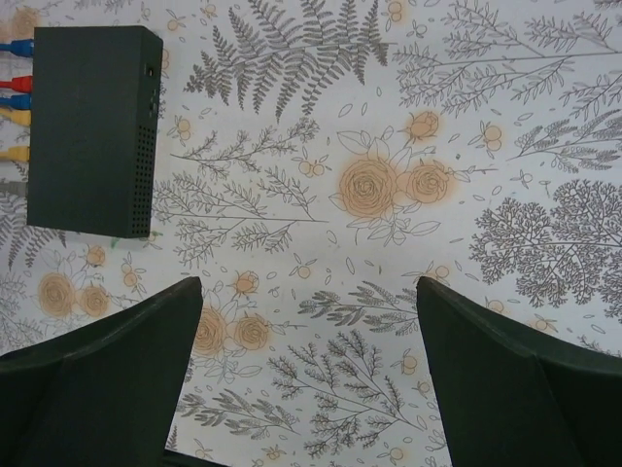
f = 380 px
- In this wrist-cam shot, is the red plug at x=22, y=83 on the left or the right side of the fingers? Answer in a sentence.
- To center on the red plug at x=22, y=83, the arm must translate left.
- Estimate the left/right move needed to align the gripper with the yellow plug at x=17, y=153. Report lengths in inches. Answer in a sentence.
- Taken left-right from the claw, the yellow plug at x=17, y=153 is located 10 in to the left.
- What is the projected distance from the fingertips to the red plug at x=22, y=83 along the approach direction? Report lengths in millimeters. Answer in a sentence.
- The red plug at x=22, y=83 lies ahead of the gripper tips, along the gripper axis, by 217 mm.
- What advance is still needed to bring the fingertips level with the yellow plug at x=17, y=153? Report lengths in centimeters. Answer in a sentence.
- Projected onto the approach axis, the distance from the fingertips to the yellow plug at x=17, y=153 comes to 18 cm.
